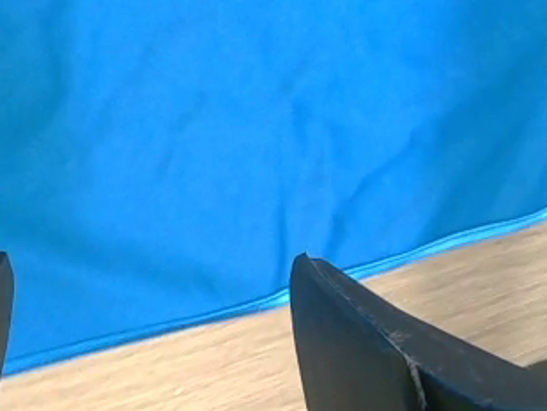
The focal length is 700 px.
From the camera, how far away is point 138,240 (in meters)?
0.294

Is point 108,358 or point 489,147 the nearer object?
point 108,358

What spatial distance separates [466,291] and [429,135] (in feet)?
0.325

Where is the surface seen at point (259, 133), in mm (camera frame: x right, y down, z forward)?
(-7, -32, 316)

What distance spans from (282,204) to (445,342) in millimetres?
234

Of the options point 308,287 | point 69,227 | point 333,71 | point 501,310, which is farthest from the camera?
point 501,310

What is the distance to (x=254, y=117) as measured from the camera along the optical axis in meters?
0.313

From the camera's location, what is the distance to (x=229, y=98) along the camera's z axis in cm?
30.4

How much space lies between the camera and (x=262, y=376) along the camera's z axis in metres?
0.348

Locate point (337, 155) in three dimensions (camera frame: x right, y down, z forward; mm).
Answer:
(30, -24, 344)

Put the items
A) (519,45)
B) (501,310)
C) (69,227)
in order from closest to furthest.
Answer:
(69,227) < (519,45) < (501,310)

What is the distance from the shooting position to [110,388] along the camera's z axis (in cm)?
30.3

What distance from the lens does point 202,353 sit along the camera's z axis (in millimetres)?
326

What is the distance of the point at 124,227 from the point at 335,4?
0.141 meters

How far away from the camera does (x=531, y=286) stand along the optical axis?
448mm

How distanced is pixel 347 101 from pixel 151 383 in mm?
161

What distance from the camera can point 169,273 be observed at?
0.305 m

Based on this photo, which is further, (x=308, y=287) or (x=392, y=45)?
(x=392, y=45)

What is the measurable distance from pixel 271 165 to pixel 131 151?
0.070 m

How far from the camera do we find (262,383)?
34.9 cm

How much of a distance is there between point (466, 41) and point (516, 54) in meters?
0.039

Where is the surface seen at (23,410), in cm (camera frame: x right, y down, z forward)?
(-10.5, 8.6, 28.2)
